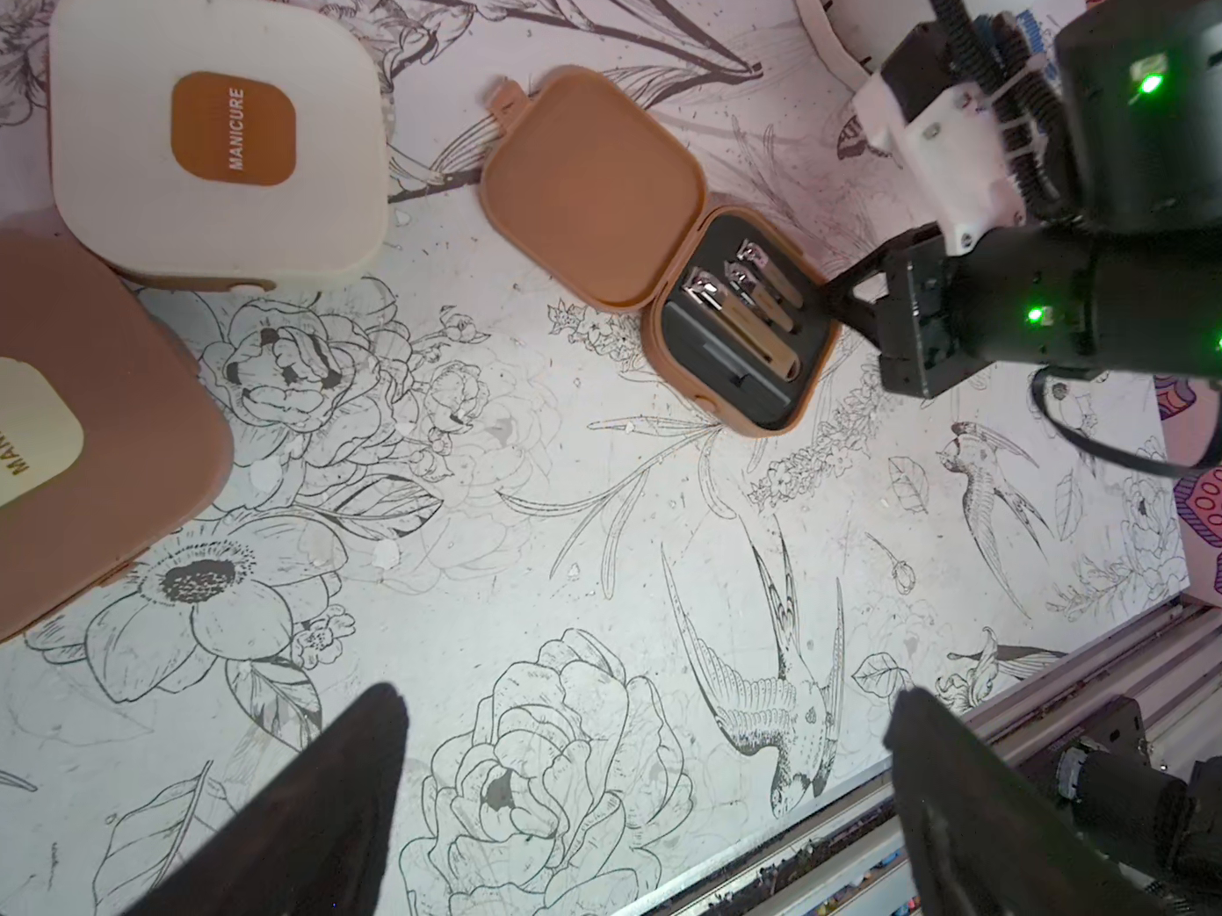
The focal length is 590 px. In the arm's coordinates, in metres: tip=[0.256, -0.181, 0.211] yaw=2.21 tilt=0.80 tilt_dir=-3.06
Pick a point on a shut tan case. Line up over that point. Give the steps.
Shut tan case: at (22, 307)
Going straight down, the gripper lands at: (444, 584)
Error right in the picture: about -0.143 m
Error up in the picture: about 0.094 m
Picture right, in the arm's axes = (cos(yaw), sin(yaw)) = (cos(2.21), sin(2.21)) = (-0.597, 0.803)
Picture up, in the arm's axes = (-sin(yaw), cos(yaw)) = (-0.803, -0.597)
Move = error right * picture right + error up * picture up = -0.143 * (-0.597, 0.803) + 0.094 * (-0.803, -0.597) = (0.010, -0.171) m
Goal = tip + move = (0.256, -0.181) + (0.010, -0.171) = (0.266, -0.352) m
Length of the move = sqrt(0.010^2 + (-0.171)^2) = 0.171 m
Lined up already (within 0.02 m)? 0.171 >= 0.02, so no
